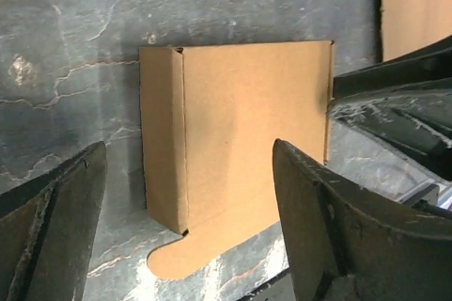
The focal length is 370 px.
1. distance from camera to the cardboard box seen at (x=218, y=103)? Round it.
7 inches.
